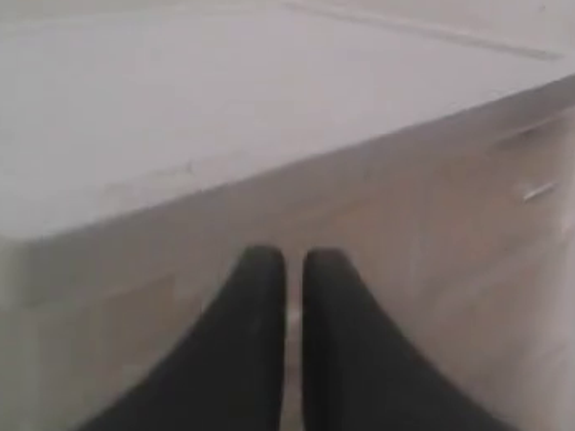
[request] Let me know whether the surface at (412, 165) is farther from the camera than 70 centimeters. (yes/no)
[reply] no
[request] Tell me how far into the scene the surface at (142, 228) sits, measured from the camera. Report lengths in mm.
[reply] approx. 200 millimeters
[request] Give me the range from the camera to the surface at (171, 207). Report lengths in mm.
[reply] approx. 204 millimeters
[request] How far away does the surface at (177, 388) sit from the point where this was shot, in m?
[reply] approx. 0.079 meters
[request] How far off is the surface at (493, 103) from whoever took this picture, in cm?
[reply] approx. 31.9 centimeters
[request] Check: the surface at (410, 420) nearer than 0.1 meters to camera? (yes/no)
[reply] yes
